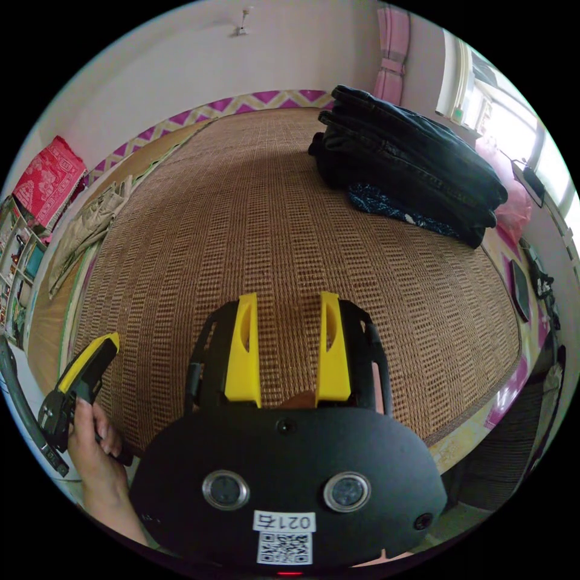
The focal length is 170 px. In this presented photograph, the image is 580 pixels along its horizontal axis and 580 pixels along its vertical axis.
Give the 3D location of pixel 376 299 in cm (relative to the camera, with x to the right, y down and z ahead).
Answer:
(11.8, 0.6, 22.5)

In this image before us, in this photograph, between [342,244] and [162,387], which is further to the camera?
[342,244]

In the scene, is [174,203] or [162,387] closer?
[162,387]

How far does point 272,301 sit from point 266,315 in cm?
2.1

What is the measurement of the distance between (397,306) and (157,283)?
38.6 centimetres

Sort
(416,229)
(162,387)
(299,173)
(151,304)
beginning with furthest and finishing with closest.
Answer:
(299,173) → (416,229) → (151,304) → (162,387)

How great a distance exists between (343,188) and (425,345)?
34.6 centimetres

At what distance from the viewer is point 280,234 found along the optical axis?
0.917 ft

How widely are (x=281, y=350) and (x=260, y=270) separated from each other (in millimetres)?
118

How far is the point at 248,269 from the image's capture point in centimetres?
25.2

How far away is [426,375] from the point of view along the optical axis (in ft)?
0.575

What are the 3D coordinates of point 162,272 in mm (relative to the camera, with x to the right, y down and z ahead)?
(-232, -41, 253)

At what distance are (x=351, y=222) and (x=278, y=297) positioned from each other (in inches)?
7.69

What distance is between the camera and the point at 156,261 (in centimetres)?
26.4

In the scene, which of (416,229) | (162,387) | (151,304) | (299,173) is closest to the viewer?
(162,387)

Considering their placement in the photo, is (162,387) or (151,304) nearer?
(162,387)

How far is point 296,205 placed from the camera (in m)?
0.310

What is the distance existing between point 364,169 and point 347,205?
81mm

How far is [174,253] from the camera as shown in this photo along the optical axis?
270 mm

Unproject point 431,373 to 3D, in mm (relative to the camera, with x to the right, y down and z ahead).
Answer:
(192, 108, 175)

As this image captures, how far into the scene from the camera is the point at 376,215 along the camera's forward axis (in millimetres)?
299

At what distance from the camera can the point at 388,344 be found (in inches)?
7.80

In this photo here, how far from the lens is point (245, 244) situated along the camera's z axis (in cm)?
27.1
